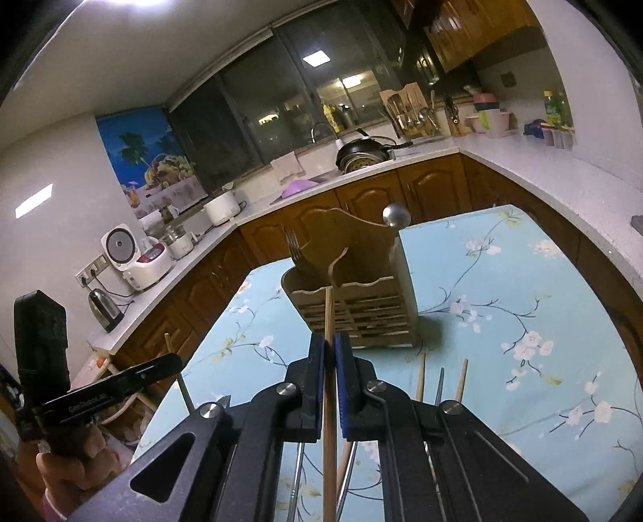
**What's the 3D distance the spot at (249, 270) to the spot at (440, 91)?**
1.92 meters

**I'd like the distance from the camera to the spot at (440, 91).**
1.30 meters

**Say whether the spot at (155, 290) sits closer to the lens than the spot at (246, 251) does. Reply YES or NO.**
YES

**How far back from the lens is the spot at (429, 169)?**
1.11 meters

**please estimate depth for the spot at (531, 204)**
0.46 meters

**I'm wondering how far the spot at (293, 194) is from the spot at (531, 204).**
1.27 meters

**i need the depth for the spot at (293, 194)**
1.44 meters

